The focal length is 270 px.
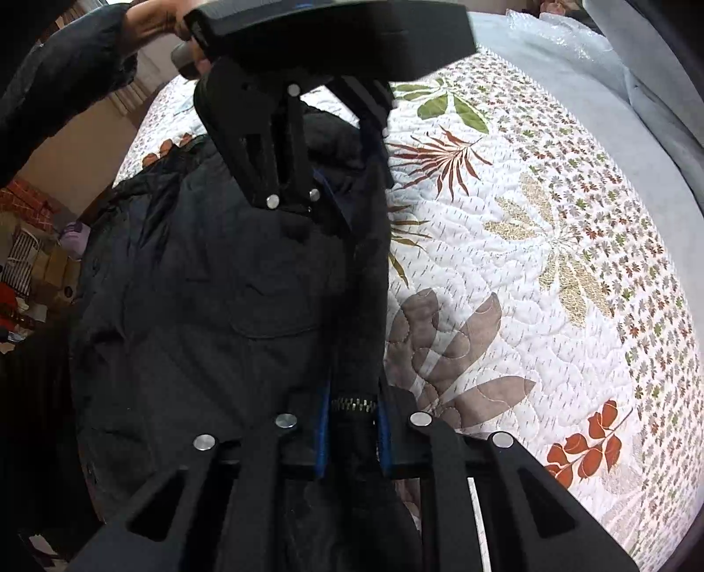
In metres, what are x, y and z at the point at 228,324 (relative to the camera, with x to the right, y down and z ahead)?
(-0.085, 0.017, 0.175)

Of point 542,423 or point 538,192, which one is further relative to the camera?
point 538,192

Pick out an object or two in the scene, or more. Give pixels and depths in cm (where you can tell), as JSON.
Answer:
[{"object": "white floral quilt", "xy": [528, 264], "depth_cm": 17.7}, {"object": "brass zipper", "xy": [355, 404]}]

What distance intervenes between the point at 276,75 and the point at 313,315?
13.9 centimetres

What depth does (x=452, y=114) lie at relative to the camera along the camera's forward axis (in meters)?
0.237

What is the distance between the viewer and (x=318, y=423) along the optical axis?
80 mm

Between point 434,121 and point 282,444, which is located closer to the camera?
point 282,444

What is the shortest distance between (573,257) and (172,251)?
35.0 centimetres

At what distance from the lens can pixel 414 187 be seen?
212 millimetres

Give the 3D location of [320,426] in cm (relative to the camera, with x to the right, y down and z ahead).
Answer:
(-0.9, 4.0, 7.8)

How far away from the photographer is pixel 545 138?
0.690ft

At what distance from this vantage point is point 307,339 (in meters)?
0.169

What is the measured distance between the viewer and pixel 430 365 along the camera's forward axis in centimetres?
16.7

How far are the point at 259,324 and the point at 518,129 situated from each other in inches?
13.04

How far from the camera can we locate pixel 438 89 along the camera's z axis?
25.4 cm

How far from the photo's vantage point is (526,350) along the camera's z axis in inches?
6.19

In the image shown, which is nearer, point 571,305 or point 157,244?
point 571,305

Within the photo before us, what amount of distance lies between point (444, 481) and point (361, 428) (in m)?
0.057
